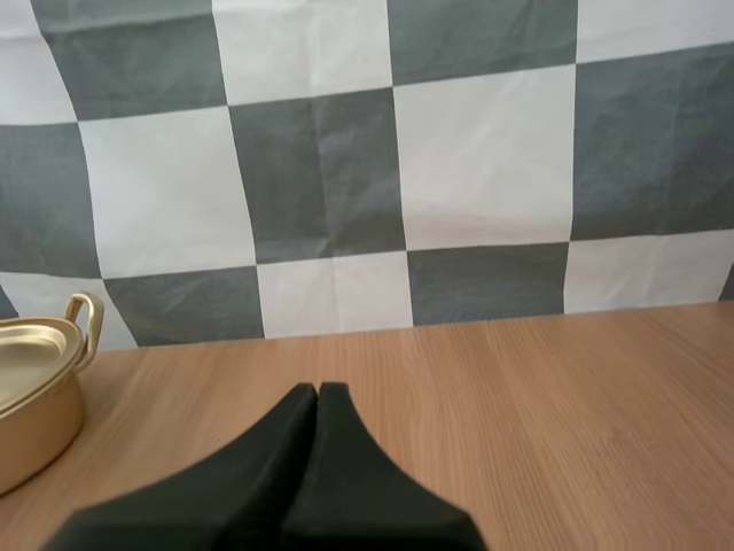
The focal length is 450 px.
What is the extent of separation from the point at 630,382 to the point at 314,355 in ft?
0.898

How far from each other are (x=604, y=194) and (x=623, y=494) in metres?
0.259

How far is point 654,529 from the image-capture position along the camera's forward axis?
0.244 m

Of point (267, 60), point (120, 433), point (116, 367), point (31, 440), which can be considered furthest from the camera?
point (116, 367)

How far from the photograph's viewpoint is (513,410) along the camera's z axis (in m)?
0.338

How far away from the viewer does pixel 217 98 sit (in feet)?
1.350

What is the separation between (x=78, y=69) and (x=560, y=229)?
0.476 m

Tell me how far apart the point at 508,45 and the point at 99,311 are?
1.374ft

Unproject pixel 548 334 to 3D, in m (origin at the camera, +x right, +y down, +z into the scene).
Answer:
(0.173, 0.053, 0.428)

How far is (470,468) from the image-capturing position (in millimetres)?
292

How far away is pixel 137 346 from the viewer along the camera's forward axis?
475 millimetres

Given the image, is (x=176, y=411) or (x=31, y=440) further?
(x=176, y=411)

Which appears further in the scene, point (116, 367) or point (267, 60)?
point (116, 367)

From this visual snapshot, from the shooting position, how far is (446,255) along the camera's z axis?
447mm

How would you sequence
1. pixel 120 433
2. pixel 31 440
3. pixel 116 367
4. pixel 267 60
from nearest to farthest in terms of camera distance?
pixel 31 440 < pixel 120 433 < pixel 267 60 < pixel 116 367

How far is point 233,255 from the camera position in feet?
1.500

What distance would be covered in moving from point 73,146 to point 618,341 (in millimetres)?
552

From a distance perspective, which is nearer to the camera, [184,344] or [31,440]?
[31,440]

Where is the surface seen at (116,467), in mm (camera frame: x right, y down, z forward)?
(-183, 136, 318)

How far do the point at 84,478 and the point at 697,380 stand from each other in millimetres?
467

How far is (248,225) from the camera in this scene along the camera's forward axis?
1.476 feet

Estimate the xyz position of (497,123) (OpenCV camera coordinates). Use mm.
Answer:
(115, -141, 398)

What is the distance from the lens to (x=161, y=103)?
0.416m
